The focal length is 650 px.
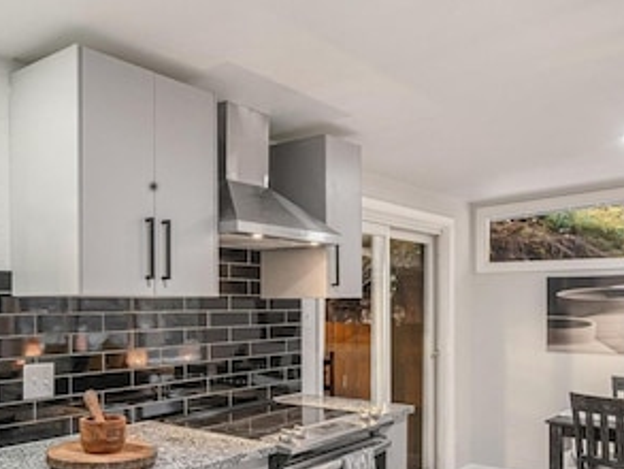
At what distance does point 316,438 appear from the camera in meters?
2.43

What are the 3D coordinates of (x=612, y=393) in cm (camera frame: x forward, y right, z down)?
(478, 204, 112)

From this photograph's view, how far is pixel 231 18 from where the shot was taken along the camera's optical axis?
211 cm

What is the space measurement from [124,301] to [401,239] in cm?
274

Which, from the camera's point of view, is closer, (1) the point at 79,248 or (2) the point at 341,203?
(1) the point at 79,248

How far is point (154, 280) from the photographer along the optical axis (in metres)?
2.28

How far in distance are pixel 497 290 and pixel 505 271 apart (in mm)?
170

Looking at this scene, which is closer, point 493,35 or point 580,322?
point 493,35

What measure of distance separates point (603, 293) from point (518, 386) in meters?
0.96

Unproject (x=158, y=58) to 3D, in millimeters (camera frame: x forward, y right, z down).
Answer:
(2396, -573, -640)

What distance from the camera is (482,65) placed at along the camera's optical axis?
2625mm

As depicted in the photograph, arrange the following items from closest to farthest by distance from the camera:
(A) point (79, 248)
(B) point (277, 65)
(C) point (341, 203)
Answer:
(A) point (79, 248), (B) point (277, 65), (C) point (341, 203)

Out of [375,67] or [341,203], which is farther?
[341,203]

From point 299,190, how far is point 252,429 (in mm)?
1256

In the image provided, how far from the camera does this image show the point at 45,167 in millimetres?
2143

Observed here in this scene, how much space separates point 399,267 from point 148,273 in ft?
9.74

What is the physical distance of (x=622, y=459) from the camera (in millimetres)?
3551

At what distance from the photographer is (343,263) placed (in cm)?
339

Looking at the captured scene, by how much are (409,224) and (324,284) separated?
5.97ft

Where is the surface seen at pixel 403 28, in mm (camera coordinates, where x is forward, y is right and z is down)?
(2263, 279, -658)

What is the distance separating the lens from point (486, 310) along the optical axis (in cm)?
561

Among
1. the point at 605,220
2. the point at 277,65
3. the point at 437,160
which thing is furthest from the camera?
the point at 605,220

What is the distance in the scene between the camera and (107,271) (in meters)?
2.11
